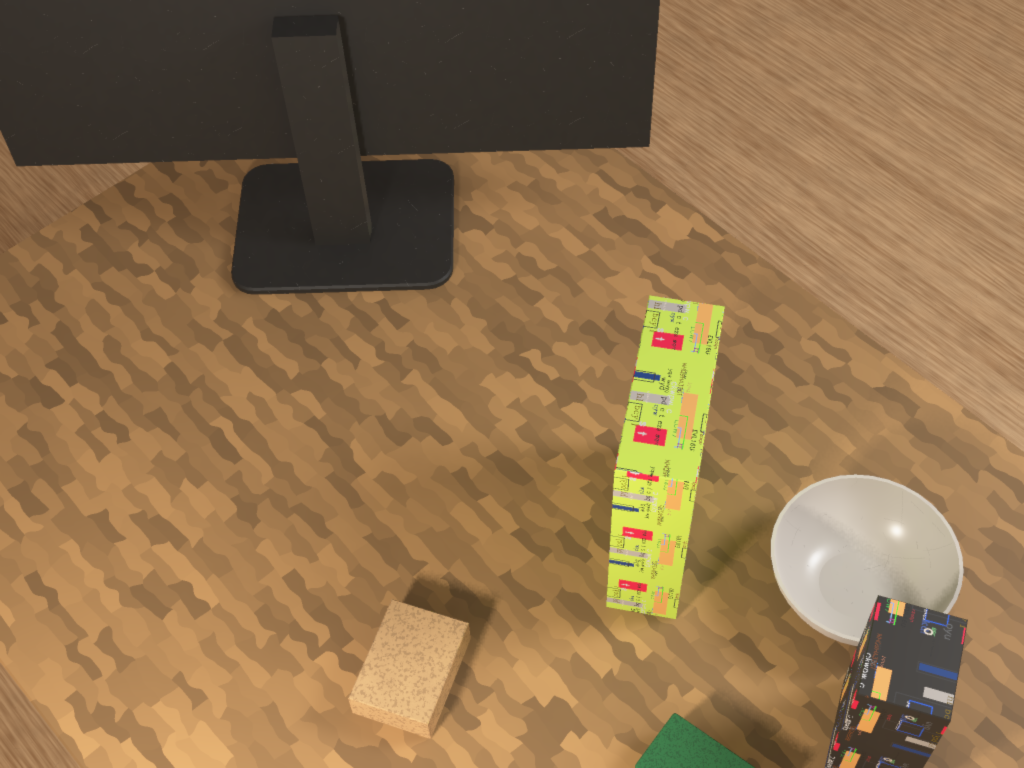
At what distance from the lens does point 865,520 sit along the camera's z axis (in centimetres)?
123.1

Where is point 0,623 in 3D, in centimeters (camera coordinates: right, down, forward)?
(-43.4, 20.3, 121.7)

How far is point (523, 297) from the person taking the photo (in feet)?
4.60

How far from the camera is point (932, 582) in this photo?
119.1 cm

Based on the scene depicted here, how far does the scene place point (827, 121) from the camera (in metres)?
2.38

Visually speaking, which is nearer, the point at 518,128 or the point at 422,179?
the point at 518,128

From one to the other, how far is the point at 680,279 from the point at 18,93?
64.2cm

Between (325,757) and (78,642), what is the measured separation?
238 millimetres

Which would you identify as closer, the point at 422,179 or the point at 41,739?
the point at 422,179

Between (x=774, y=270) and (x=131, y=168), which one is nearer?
(x=774, y=270)

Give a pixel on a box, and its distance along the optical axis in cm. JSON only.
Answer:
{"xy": [661, 455], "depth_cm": 103.5}

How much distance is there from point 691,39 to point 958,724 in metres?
1.62

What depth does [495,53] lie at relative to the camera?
1.27m

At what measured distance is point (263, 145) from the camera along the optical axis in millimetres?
1357

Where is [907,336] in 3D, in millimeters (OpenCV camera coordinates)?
(586, -70, 2127)

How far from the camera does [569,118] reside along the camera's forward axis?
1.33 metres

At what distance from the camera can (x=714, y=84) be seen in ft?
8.01

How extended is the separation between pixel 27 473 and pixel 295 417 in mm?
246
